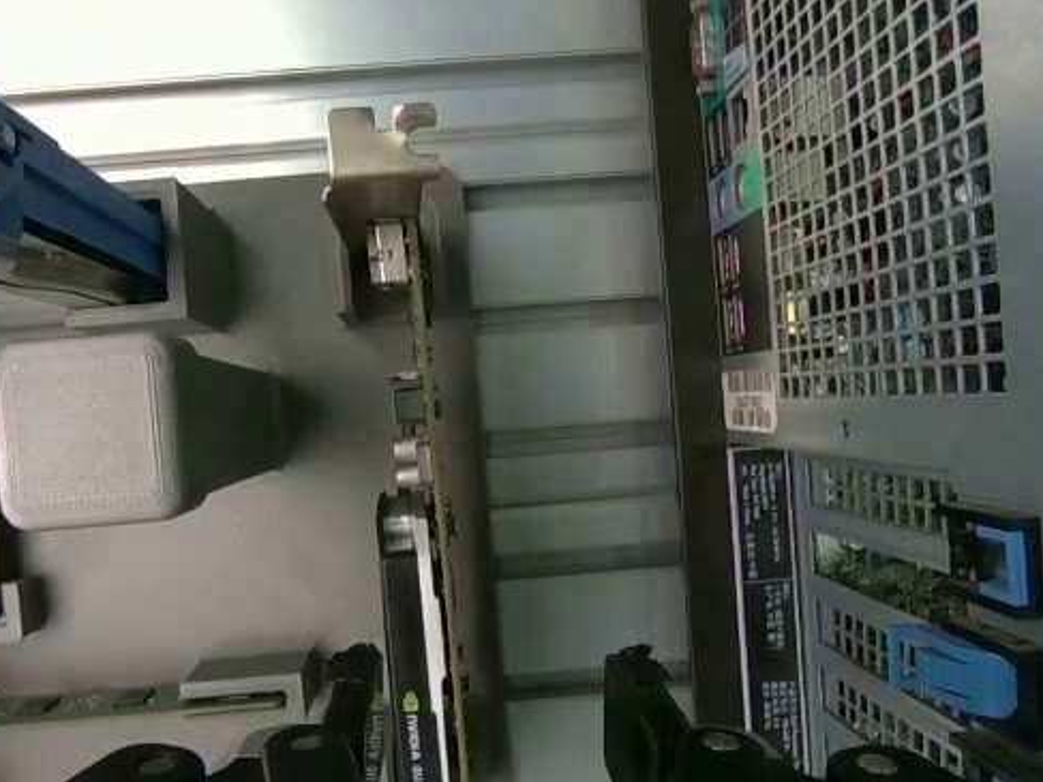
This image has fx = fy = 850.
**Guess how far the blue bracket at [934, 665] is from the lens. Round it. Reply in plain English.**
Maybe 14cm.

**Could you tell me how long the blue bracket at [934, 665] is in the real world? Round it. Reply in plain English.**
It's 2cm long.

